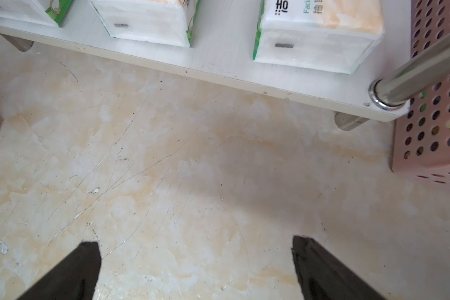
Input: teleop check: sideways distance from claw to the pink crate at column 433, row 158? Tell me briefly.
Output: Roughly 210 millimeters right.
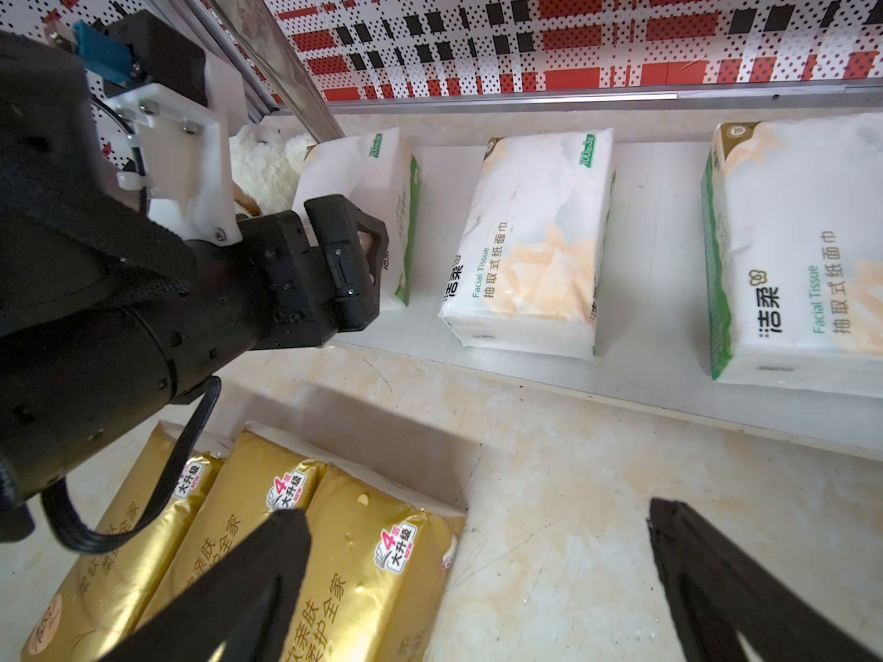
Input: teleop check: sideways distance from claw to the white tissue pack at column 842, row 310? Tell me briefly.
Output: Roughly 158 millimeters right.
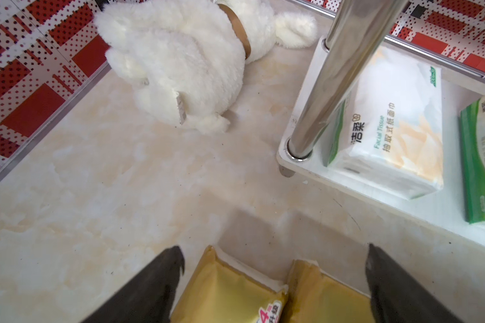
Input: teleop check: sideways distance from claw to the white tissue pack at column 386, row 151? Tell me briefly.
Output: Roughly 96 millimeters right.
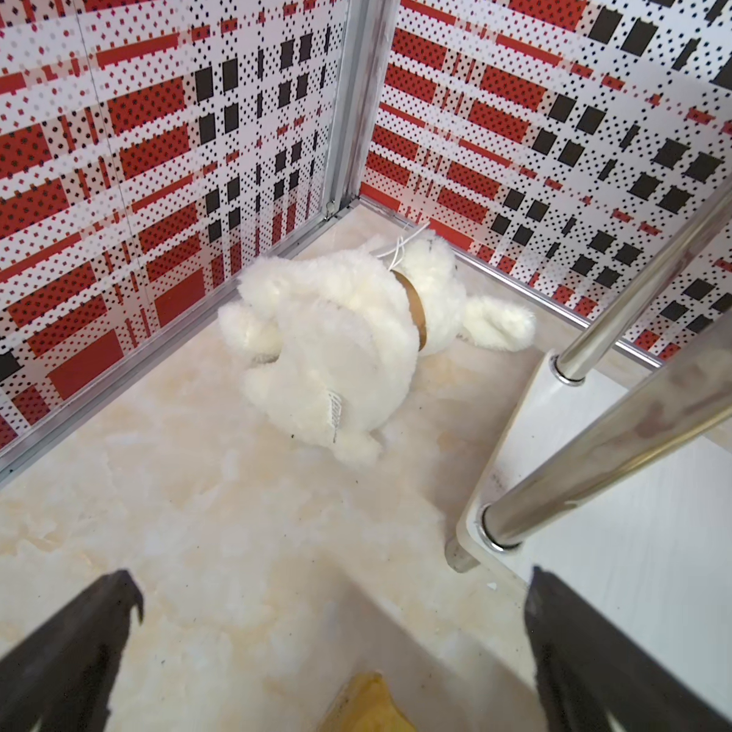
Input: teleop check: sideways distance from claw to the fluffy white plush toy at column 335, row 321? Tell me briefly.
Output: Roughly 9 millimeters right.
